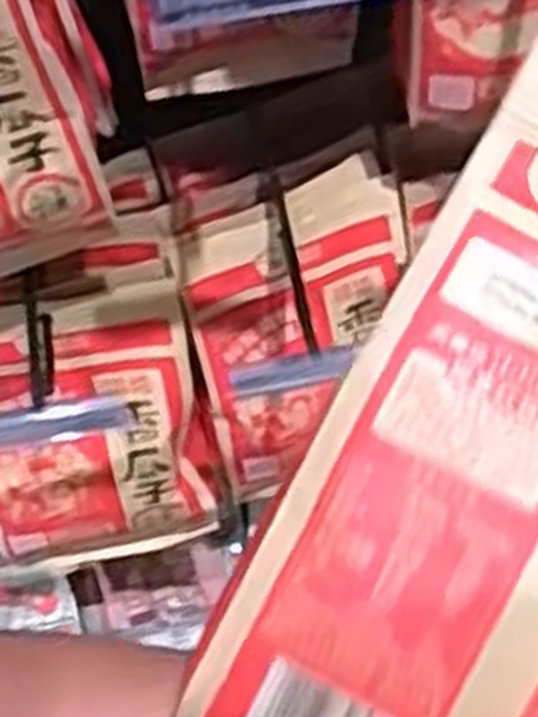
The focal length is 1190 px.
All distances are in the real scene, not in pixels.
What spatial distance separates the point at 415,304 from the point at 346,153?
526 mm

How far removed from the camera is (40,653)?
354 millimetres

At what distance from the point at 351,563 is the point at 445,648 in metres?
0.033

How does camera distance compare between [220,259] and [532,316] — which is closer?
[532,316]

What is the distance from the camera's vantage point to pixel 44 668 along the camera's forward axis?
352 millimetres

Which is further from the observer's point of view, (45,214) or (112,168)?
(112,168)

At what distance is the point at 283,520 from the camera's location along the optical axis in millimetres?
316

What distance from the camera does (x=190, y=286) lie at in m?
0.811

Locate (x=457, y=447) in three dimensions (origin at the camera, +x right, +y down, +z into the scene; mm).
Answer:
(49, 23, 305)

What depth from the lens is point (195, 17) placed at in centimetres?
47.3

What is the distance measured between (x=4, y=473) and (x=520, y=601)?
24.67 inches

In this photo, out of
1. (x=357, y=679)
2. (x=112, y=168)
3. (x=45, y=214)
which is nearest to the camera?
(x=357, y=679)

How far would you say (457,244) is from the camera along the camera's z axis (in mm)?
318

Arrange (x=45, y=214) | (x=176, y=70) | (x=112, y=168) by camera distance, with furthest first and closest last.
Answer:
(x=112, y=168) > (x=176, y=70) > (x=45, y=214)

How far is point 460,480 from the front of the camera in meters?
0.302

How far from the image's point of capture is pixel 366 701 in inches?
11.79

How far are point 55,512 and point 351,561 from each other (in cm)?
60.9

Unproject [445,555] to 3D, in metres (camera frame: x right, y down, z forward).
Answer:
(0.045, 0.050, 0.300)

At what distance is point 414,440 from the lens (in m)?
0.307

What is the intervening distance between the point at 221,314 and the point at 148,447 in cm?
11.0

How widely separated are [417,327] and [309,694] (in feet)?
0.327

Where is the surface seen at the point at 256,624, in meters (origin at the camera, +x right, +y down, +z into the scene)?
(-0.003, 0.070, 0.311)

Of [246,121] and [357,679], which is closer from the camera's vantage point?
[357,679]
